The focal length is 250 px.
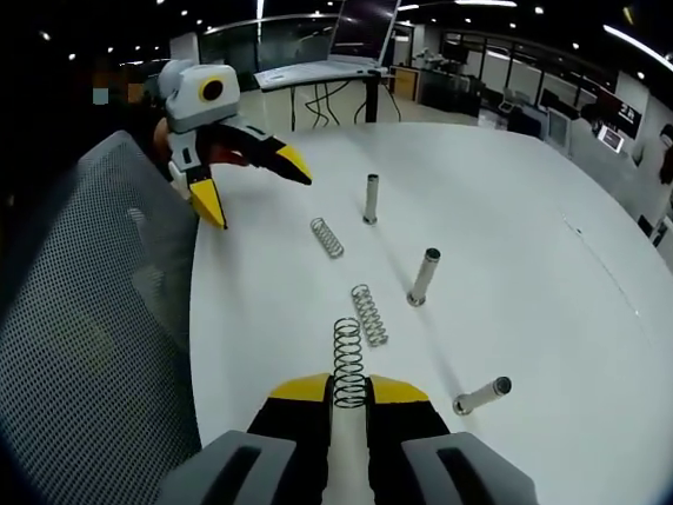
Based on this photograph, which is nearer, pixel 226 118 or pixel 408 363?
pixel 408 363

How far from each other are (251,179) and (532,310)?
41.8cm

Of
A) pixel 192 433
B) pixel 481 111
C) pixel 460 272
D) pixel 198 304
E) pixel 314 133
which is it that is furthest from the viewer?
pixel 481 111

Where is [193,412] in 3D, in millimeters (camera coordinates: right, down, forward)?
(-128, 138, 159)

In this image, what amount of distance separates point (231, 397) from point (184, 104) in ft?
0.853

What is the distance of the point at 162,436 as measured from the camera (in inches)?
4.56

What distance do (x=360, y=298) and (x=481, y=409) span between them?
139 mm

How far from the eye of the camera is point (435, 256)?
168mm

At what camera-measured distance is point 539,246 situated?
0.850 feet

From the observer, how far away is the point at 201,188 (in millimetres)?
185

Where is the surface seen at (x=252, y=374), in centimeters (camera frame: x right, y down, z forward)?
(-6.5, 9.2, 16.5)

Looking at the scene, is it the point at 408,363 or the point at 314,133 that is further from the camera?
the point at 314,133

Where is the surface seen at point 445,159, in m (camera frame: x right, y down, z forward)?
(0.207, -0.182, 0.426)

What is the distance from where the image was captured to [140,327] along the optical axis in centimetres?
16.4

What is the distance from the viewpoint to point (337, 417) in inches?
5.64

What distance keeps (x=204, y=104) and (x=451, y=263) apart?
301 mm

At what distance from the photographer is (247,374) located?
0.165 meters

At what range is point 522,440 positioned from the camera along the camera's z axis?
109 mm

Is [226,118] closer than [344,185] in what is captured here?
Yes

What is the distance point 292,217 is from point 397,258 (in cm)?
13.4

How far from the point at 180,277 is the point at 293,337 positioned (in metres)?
0.166

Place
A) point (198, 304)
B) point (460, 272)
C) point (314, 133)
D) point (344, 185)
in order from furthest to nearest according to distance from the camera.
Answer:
point (314, 133)
point (344, 185)
point (460, 272)
point (198, 304)

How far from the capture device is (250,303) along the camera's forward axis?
0.692 ft
